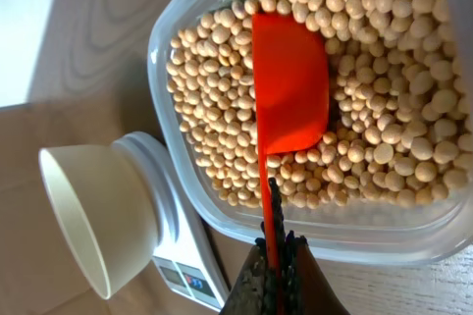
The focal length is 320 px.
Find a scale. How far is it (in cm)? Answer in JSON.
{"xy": [183, 258], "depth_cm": 36.2}
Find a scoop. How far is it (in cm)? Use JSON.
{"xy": [288, 47], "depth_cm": 11.2}
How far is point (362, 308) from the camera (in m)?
0.215
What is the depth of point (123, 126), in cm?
42.7
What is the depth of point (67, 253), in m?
0.972
